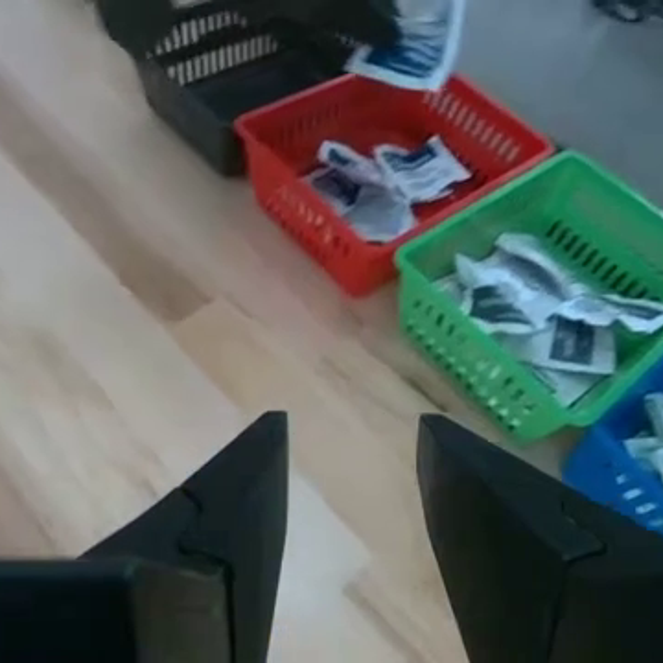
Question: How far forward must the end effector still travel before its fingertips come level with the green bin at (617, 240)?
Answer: approximately 10 in

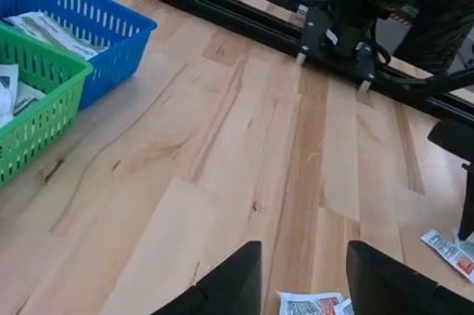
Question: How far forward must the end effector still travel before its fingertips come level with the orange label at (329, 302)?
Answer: approximately 5 in

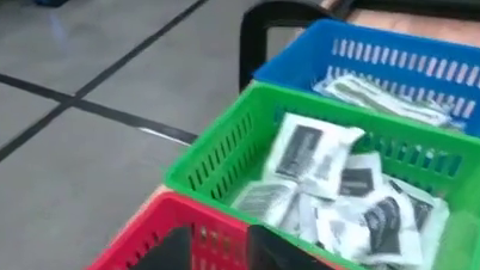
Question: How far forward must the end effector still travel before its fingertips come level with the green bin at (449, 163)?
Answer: approximately 4 in

